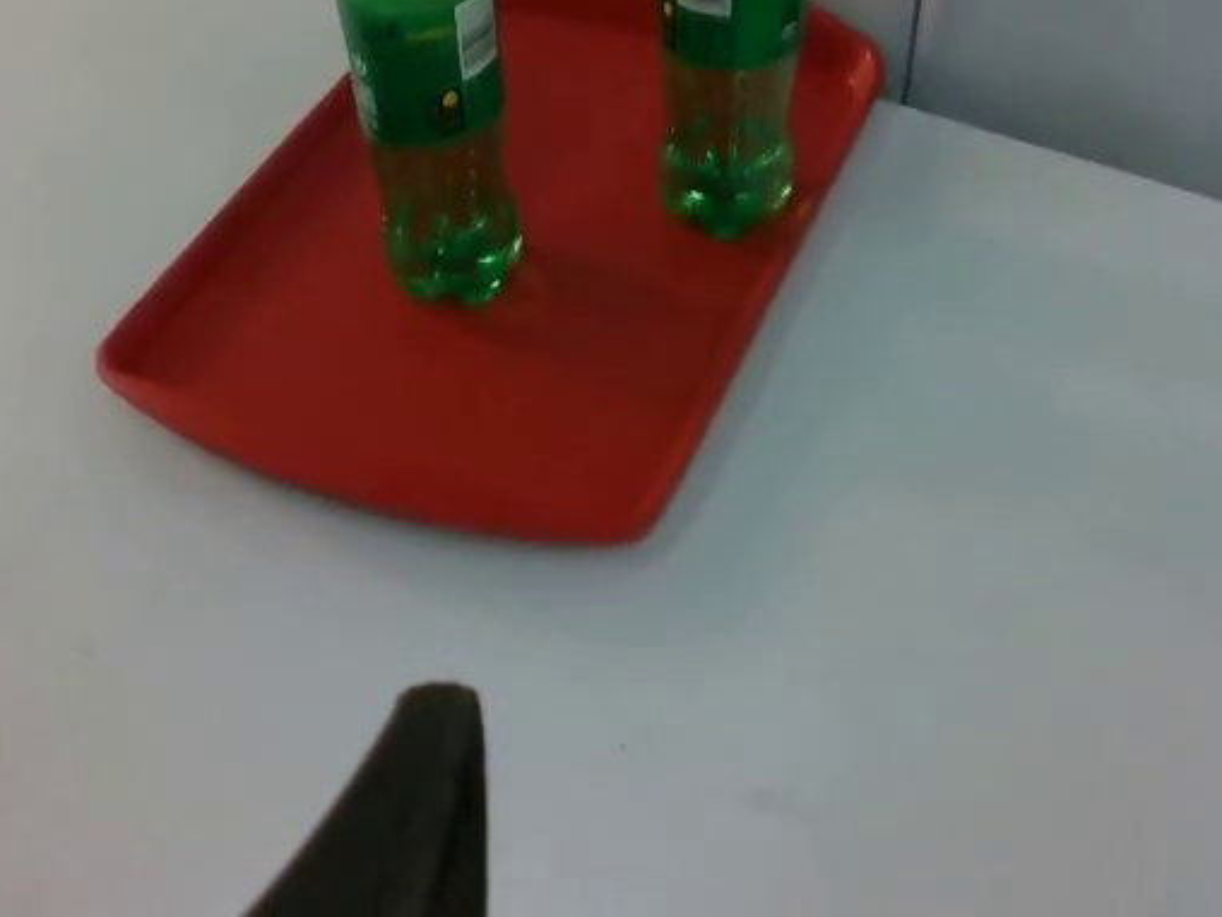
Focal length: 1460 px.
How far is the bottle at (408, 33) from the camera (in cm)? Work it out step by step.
Physical span ≈ 5.6 cm
Opposite edges: (347, 39), (495, 25)
Apparent span = √((495 - 347)² + (39 - 25)²) = 149 px
Depth = focal length × physical span / apparent span = 1460 × 5.6 / 149 = 54.9 cm
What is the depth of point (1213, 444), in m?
0.568
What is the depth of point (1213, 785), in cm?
47.3
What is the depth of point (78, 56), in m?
0.799
